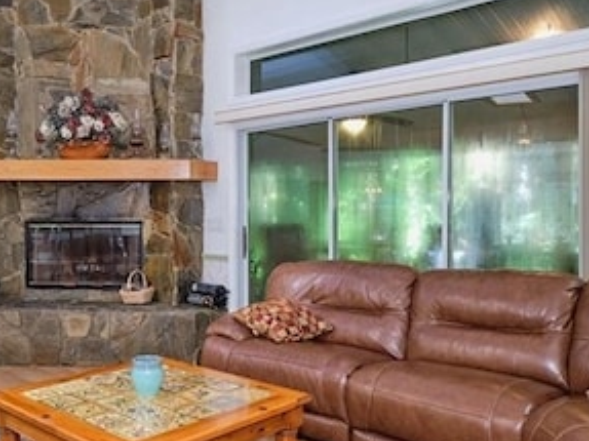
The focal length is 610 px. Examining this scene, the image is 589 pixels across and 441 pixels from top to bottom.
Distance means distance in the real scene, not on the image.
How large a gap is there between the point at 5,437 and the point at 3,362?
2398 millimetres

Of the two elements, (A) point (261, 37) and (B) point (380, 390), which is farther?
(A) point (261, 37)

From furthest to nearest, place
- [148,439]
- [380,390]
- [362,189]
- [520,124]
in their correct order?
[362,189] > [520,124] > [380,390] > [148,439]

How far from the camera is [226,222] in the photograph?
16.7 feet

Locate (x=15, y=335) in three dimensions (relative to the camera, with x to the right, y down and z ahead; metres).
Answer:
(-2.15, 0.88, 4.42)

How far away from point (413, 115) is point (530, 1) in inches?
37.2

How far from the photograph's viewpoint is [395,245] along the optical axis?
437 centimetres

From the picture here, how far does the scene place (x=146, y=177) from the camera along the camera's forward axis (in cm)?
476

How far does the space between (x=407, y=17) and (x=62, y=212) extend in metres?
3.13

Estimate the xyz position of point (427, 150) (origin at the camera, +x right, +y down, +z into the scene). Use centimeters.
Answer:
(85, -46, 416)

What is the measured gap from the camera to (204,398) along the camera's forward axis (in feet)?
7.76

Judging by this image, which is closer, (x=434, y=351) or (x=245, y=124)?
(x=434, y=351)

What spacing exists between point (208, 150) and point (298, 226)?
1038 millimetres

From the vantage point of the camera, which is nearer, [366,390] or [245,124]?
[366,390]

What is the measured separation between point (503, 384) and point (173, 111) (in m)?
3.38

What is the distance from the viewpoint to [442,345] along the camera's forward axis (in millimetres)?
3132

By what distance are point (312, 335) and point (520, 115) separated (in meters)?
1.79

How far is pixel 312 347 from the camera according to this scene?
127 inches

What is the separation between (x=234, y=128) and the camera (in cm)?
502

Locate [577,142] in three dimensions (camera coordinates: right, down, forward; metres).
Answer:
(1.49, -0.43, 3.54)

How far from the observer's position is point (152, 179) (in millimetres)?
4791

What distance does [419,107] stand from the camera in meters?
4.18

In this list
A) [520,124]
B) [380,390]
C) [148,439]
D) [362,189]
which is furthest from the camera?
[362,189]
